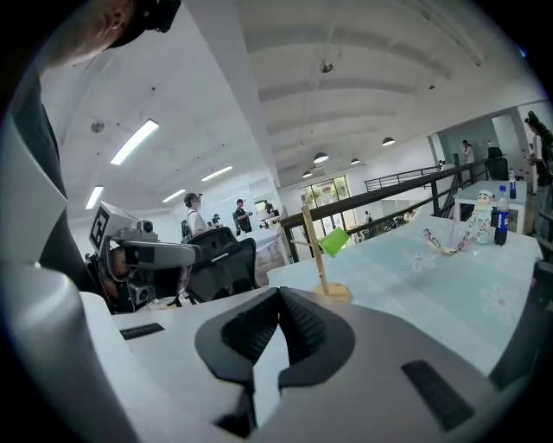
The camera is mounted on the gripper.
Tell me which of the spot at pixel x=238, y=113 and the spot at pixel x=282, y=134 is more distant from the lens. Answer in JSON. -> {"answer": "spot at pixel x=282, y=134"}
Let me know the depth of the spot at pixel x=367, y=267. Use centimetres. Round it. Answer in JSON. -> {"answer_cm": 50}
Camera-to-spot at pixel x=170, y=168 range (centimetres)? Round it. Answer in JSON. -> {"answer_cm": 361}
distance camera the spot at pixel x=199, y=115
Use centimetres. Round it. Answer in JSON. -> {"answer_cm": 221}
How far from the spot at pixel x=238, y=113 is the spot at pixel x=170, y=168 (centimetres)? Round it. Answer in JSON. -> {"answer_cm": 306}
